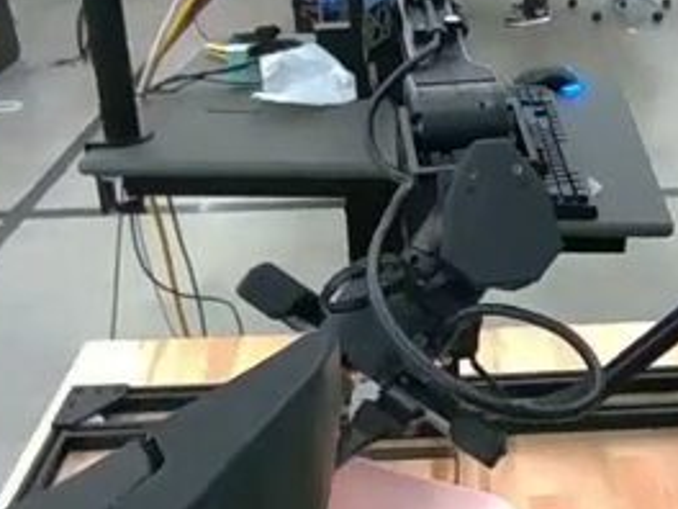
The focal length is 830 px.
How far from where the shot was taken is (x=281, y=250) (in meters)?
2.653

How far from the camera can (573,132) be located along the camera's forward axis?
1.311 m

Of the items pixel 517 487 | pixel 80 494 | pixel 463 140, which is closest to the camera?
pixel 80 494

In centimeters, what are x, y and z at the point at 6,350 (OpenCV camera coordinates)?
(-90.0, 26.1, 245.3)

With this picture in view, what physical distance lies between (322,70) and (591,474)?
702 mm

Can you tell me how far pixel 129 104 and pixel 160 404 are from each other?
43.4 centimetres

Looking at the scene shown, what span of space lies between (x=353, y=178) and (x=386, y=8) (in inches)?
14.47

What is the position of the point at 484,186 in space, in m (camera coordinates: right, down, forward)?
(0.073, -0.034, 0.410)

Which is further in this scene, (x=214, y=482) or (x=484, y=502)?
(x=484, y=502)

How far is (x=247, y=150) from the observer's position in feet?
3.605

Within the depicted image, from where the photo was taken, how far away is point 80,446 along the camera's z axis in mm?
854

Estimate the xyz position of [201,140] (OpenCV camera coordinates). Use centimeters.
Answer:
(-17.8, -15.4, 114.6)

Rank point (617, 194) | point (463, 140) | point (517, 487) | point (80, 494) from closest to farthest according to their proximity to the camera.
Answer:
point (80, 494) → point (463, 140) → point (517, 487) → point (617, 194)

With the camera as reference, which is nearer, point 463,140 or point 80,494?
point 80,494

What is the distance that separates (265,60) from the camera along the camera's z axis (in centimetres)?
125.7

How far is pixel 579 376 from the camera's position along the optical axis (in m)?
0.859

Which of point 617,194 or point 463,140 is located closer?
point 463,140

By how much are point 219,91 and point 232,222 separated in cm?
154.7

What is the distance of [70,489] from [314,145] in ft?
3.410

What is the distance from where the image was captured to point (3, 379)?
2343mm

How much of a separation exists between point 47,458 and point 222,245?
1.876 m

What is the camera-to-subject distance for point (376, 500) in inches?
23.91

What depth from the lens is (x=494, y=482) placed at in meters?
0.755
